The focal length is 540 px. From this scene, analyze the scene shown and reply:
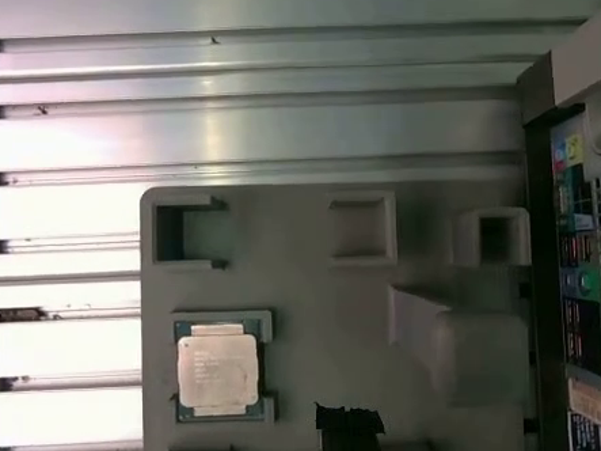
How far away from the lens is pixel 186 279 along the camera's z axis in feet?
1.010

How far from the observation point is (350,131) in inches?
12.51

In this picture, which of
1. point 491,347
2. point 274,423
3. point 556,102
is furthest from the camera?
point 274,423

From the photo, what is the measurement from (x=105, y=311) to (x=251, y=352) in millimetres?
92

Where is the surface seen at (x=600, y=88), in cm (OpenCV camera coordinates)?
(13.2, -6.0, 23.1)

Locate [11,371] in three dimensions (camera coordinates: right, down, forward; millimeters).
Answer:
(-167, 85, 313)

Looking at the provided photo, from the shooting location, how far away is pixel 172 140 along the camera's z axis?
1.043 feet

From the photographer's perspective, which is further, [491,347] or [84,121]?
[84,121]

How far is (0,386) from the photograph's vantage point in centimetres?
31.4

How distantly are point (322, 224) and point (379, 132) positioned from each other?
65 millimetres

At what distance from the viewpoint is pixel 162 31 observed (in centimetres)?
32.1

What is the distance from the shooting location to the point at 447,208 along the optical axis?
310 millimetres

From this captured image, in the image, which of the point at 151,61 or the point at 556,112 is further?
the point at 151,61

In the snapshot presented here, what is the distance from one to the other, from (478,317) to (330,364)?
0.487ft

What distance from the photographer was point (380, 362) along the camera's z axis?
1.004 ft

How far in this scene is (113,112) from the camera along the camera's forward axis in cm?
32.0

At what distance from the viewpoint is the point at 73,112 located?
321mm

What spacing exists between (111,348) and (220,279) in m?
0.075

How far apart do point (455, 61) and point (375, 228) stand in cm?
11.3

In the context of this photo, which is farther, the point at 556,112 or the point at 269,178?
the point at 269,178

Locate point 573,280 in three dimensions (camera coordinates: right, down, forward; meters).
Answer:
(0.147, 0.030, 0.285)

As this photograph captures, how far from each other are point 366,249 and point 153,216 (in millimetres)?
119

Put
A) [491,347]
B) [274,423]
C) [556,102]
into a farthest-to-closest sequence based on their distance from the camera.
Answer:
[274,423], [556,102], [491,347]
